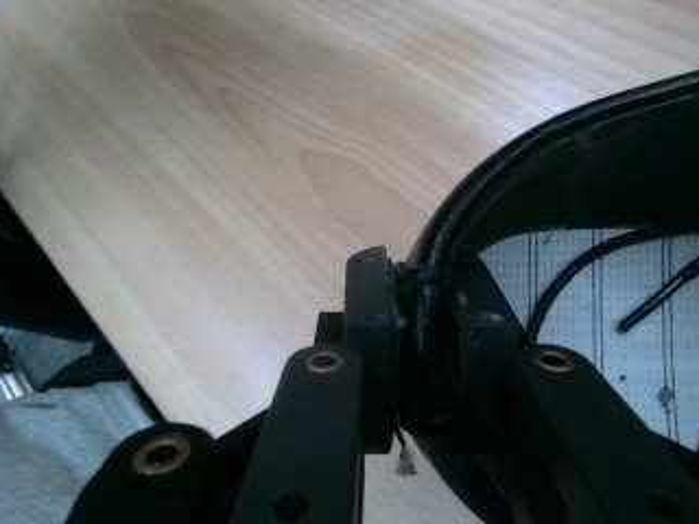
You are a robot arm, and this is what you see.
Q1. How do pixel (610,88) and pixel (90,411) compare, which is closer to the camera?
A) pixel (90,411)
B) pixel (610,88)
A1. B)

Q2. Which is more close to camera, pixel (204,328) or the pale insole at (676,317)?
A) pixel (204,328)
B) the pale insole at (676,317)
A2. B)

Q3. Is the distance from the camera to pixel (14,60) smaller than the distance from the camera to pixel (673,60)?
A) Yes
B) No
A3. B)

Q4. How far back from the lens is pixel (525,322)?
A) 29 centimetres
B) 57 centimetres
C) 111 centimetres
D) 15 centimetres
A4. D)

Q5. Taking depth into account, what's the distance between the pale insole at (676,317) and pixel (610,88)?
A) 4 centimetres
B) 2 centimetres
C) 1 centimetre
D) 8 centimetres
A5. D)

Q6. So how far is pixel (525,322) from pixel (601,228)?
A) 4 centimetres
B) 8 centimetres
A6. A)

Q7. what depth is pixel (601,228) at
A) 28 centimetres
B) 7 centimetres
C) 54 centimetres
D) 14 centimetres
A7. D)

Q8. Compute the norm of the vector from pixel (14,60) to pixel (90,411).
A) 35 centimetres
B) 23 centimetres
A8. B)

